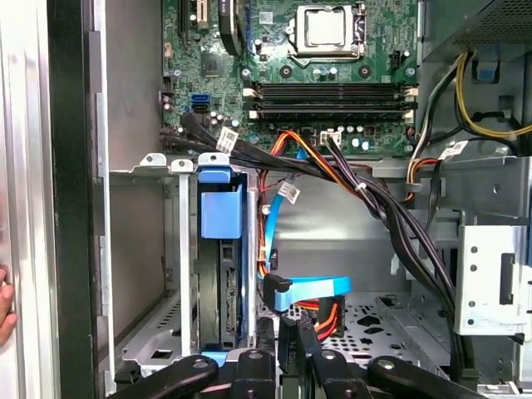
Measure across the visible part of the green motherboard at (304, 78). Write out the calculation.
Actual size ≈ 24.2 cm
Edge pixels: (163, 78), (416, 78)
Apparent size = 416 − 163 = 253 px
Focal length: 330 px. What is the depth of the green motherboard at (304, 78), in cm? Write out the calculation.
Distance from the camera = focal length × actual size ÷ apparent size = 330 × 24.2 ÷ 253 = 31.6 cm
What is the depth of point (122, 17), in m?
0.23
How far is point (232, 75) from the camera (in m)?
0.32
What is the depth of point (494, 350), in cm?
19.6
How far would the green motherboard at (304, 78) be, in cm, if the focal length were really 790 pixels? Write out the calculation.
Distance from the camera = focal length × actual size ÷ apparent size = 790 × 24.2 ÷ 253 = 75.6 cm
